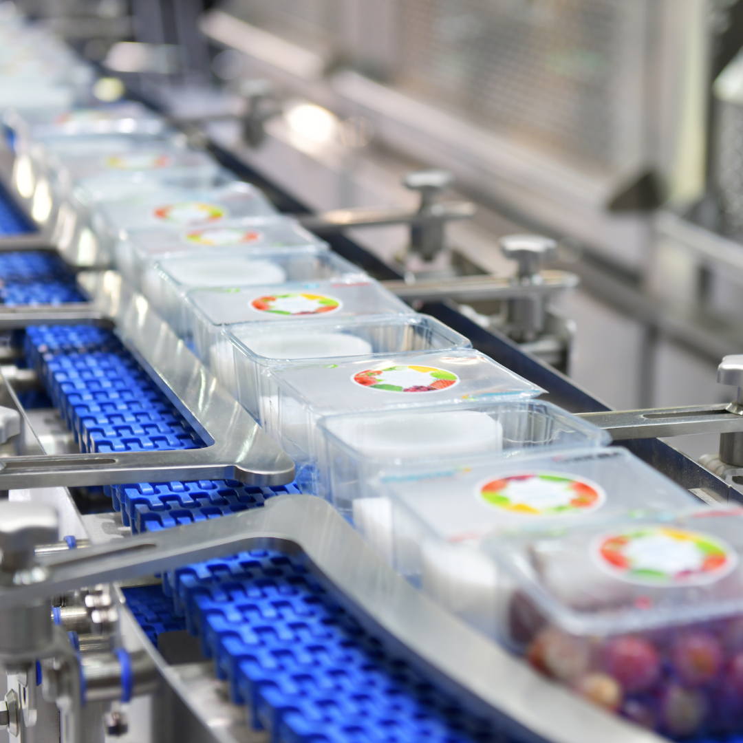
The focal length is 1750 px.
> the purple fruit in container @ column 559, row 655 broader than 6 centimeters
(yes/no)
no
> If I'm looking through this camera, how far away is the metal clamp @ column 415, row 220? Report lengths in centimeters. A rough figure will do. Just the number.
129
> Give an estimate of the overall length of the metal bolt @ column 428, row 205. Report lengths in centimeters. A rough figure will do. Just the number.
7
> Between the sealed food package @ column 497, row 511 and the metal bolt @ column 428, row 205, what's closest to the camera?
sealed food package
